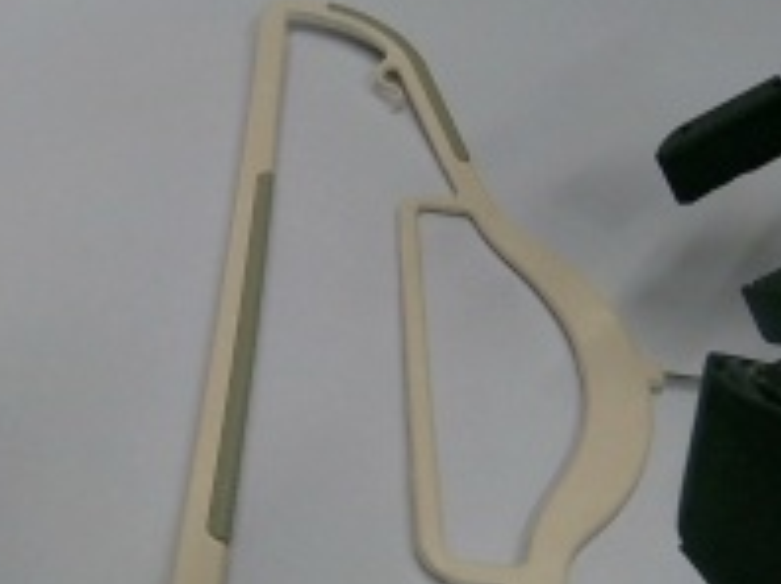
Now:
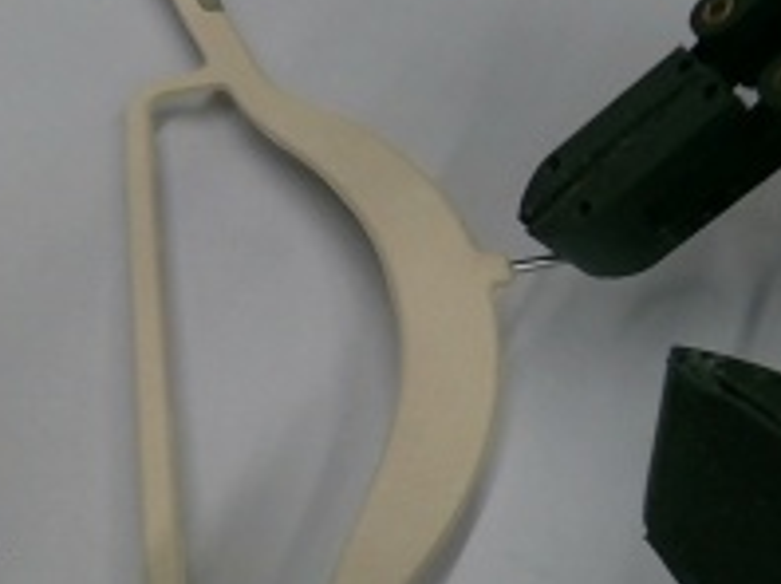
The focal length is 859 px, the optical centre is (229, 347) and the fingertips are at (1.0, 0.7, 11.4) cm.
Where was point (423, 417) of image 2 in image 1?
[602, 440]
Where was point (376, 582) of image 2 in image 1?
[566, 528]
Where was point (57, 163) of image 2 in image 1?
[350, 230]
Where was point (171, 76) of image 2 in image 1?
[431, 198]
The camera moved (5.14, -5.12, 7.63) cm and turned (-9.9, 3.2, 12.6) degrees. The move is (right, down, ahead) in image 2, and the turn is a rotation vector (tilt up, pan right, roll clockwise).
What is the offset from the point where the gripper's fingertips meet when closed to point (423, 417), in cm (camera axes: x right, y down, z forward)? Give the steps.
Same point in image 1: (602, 440)
Lens distortion: small
With the camera's turn undone = (602, 440) rotated by (9.9, -3.2, -12.6) degrees = (543, 215)
Disparity in y = 215 - 417 = -202 px
Pixels from centre = 215 - 347 = -132 px
Depth = (focal length · move down - pixels from centre · move ahead) / disparity = (859 · (-5.12) - (-132) · 7.63) / (-202) = (-4398.08 - (-1007.16)) / (-202) = -3390.92 / (-202) = 16.8 cm
Right of the camera = (x - centre x) · depth / focal length = (423 - 229) · 16.8 / 859 = 3.8 cm
Down from the camera = (y - centre y) · depth / focal length = (417 - 347) · 16.8 / 859 = 1.4 cm
Offset = (right, down, depth) - fingertips = (3.8, 1.4, 16.8) - (1.0, 0.7, 11.4) = (2.8, 0.7, 5.4) cm
Between the fingers? no
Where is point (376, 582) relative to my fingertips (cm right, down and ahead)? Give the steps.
Same point in image 1: (566, 528)
Lens distortion: small
With the camera's turn undone = (566, 528) rotated by (9.9, -3.2, -12.6) degrees = (522, 306)
Disparity in y = 306 - 582 = -276 px
Pixels from centre = 306 - 347 = -41 px
Depth = (focal length · move down - pixels from centre · move ahead) / disparity = (859 · (-5.12) - (-41) · 7.63) / (-276) = (-4398.08 - (-312.83)) / (-276) = -4085.25 / (-276) = 14.8 cm
Right of the camera = (x - centre x) · depth / focal length = (376 - 229) · 14.8 / 859 = 2.5 cm
Down from the camera = (y - centre y) · depth / focal length = (582 - 347) · 14.8 / 859 = 4.0 cm
Offset = (right, down, depth) - fingertips = (2.5, 4.0, 14.8) - (1.0, 0.7, 11.4) = (1.5, 3.3, 3.4) cm
Between the fingers? no
